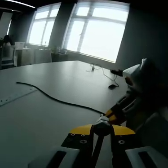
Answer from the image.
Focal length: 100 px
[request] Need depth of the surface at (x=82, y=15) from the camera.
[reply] It's about 252.5 cm away.
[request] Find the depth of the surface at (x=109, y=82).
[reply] 109.6 cm or so.
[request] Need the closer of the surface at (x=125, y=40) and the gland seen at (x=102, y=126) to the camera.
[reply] Closer: the gland seen at (x=102, y=126)
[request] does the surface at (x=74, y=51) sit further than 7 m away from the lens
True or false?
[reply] False.
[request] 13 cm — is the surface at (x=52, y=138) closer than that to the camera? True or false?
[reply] False.
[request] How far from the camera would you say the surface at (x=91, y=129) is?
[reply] 9.8 cm or so.
